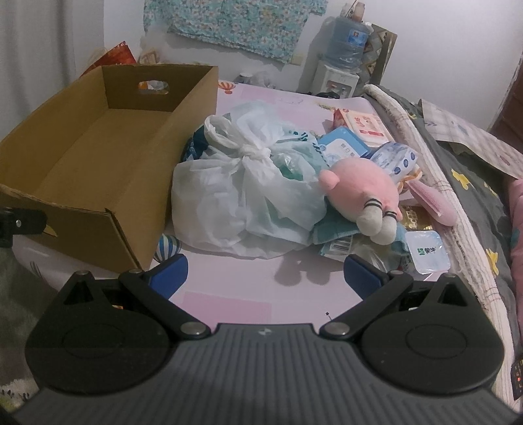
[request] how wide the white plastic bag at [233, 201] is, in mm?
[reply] 172 mm.
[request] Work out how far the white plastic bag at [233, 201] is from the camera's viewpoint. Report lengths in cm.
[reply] 26.6 cm.
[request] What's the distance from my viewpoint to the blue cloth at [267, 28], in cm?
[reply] 149.6 cm.
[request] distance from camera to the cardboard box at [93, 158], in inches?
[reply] 13.8 in.
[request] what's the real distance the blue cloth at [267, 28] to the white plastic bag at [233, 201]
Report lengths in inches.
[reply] 69.8 in.
